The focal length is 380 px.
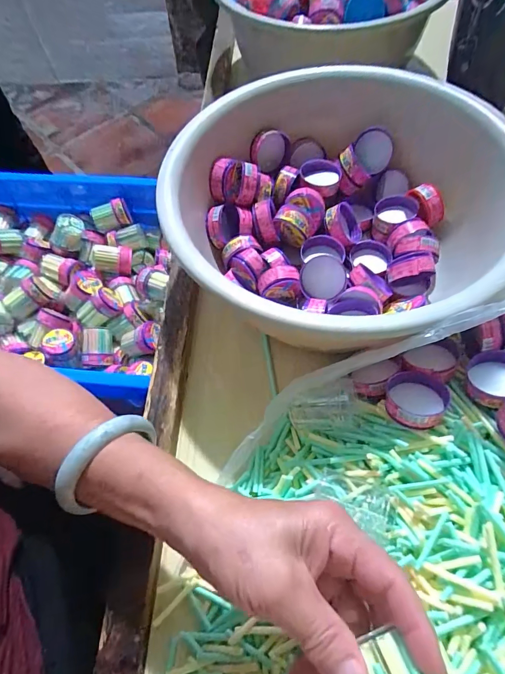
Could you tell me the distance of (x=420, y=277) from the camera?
368 mm

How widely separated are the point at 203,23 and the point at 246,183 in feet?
4.17

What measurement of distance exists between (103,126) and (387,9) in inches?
67.42

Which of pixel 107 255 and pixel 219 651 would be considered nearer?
pixel 219 651

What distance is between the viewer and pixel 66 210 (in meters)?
0.70

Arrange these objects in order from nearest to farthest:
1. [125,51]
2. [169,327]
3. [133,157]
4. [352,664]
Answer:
[352,664], [169,327], [133,157], [125,51]

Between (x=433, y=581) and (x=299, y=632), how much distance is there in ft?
0.38

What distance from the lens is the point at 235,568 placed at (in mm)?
169

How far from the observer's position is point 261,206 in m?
0.39

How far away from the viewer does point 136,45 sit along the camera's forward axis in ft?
6.41

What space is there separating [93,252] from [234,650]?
557mm

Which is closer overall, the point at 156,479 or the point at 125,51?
the point at 156,479

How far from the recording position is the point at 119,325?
0.58 metres

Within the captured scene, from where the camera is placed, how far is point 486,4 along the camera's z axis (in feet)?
1.35

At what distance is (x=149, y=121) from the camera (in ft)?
5.91

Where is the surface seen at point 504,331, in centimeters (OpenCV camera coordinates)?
(19.0, -0.3, 28.2)

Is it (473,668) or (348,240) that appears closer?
(473,668)

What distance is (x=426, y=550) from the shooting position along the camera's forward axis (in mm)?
228

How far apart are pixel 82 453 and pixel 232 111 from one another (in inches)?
13.51

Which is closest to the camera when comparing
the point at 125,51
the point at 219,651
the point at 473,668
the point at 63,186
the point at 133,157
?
the point at 473,668

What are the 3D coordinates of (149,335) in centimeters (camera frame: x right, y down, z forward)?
(-14.1, 0.0, 53.2)

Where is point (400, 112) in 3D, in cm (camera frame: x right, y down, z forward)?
(14.7, -21.8, 39.0)

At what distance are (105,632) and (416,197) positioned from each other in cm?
46.4
